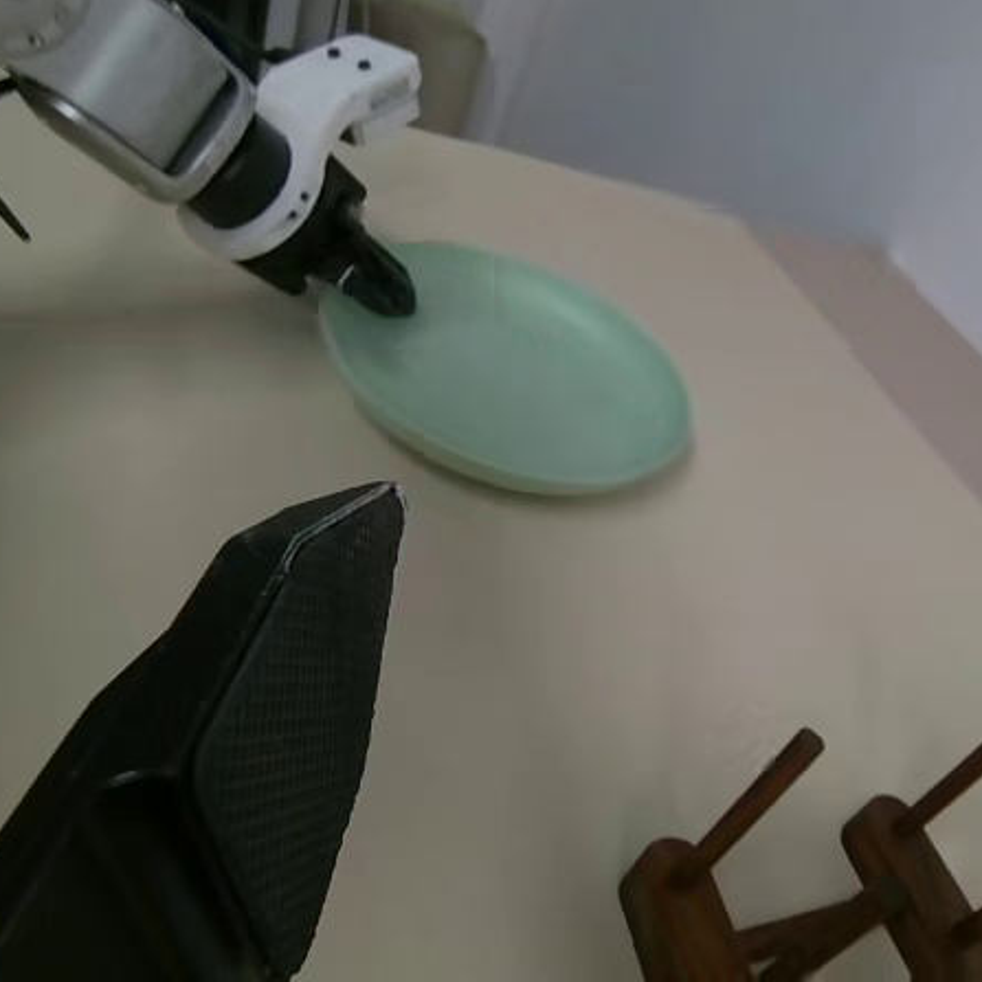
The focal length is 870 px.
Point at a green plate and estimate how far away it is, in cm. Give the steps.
Pixel: (519, 383)
Edges: (324, 292), (683, 452)
Apparent size = √((683 - 324)² + (452 - 292)²) = 393 px
True size ≈ 19.7 cm
Depth = focal length × true size / apparent size = 870 × 19.7 / 393 = 43.6 cm
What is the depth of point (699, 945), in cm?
24.5
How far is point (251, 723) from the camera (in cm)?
6.4
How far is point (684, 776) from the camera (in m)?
0.31
